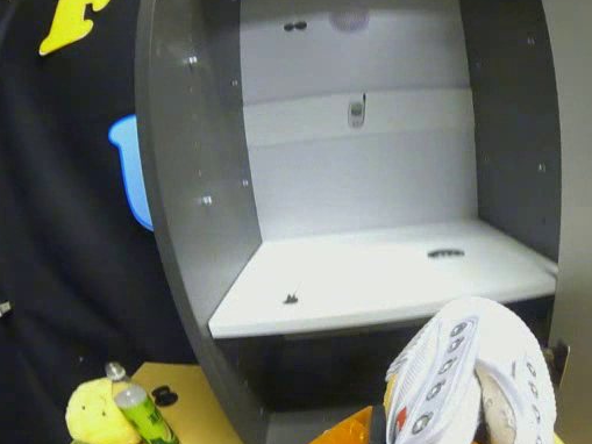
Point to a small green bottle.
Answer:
(145, 415)

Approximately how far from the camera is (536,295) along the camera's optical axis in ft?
0.971

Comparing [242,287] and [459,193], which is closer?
[242,287]

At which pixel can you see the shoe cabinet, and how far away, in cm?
(190, 164), 33.8 cm

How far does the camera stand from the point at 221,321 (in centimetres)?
31.6

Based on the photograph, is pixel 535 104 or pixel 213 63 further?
pixel 213 63

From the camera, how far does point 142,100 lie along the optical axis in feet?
0.864

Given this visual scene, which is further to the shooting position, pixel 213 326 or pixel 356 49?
pixel 356 49

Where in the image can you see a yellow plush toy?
(97, 422)

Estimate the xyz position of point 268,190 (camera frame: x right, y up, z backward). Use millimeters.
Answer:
(-44, 56, -583)

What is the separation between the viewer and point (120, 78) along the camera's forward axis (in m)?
0.643

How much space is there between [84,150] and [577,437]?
0.923 metres

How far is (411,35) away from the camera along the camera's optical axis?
0.498 m

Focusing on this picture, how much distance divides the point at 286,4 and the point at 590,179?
51.3 cm

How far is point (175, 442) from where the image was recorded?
476 mm

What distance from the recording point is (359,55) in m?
0.516

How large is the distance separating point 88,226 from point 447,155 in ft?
2.269

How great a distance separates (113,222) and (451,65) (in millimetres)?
683

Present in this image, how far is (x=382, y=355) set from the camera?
49.4cm

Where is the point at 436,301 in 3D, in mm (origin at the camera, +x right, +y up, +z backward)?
(116, -77, -297)
